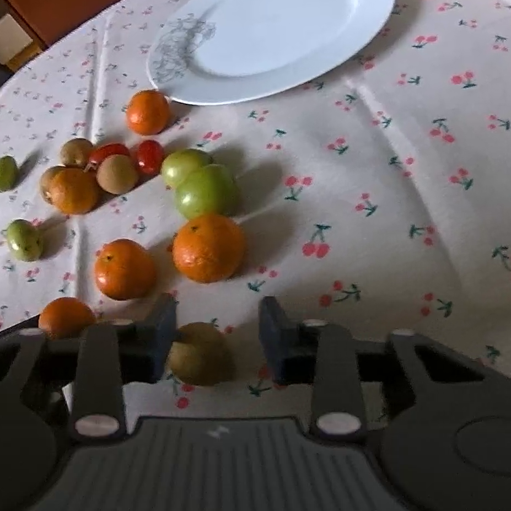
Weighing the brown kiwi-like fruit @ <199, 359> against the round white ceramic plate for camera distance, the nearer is the brown kiwi-like fruit.
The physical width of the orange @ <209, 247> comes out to 3.4 centimetres.
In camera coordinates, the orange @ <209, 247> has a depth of 18.1 centimetres.
